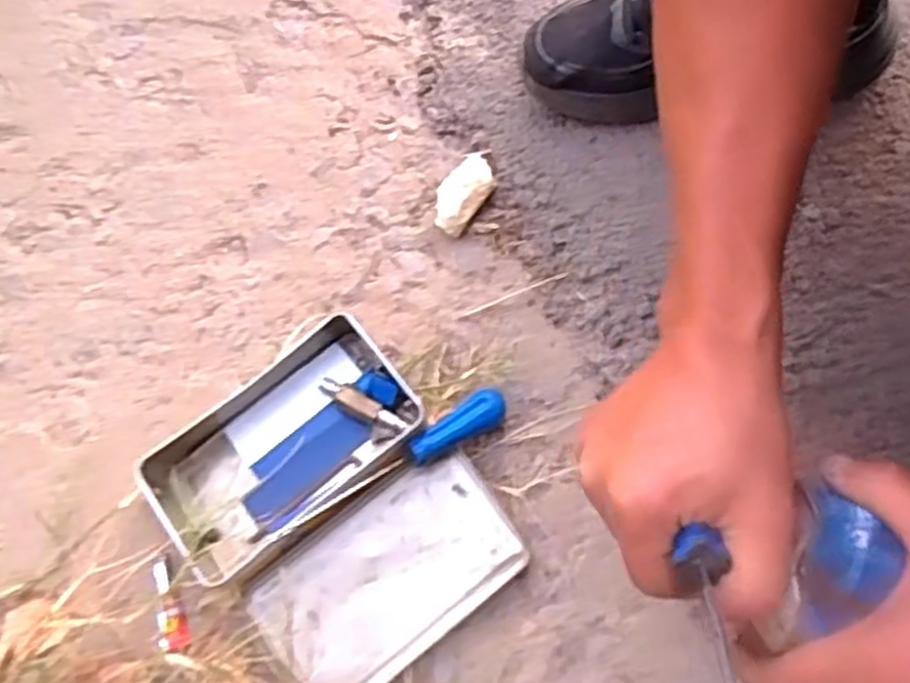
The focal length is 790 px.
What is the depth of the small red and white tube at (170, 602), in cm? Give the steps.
Endpoints: (165, 556), (176, 656)
Physical size ≈ 6.6 cm
Apparent size = sqrt((176 - 165)^2 + (656 - 556)^2) = 101 px
Distance from the camera = focal length * physical size / apparent size = 790 * 6.6 / 101 = 51.6 cm
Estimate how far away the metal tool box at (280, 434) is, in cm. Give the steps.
Endpoints: (171, 565), (408, 384)
Physical size ≈ 20.8 cm
Apparent size = sqrt((408 - 171)^2 + (565 - 384)^2) = 298 px
Distance from the camera = focal length * physical size / apparent size = 790 * 20.8 / 298 = 55.1 cm
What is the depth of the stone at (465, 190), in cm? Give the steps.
Endpoints: (489, 160), (436, 228)
Physical size ≈ 6.8 cm
Apparent size = sqrt((489 - 436)^2 + (228 - 160)^2) = 86 px
Distance from the camera = focal length * physical size / apparent size = 790 * 6.8 / 86 = 62.5 cm
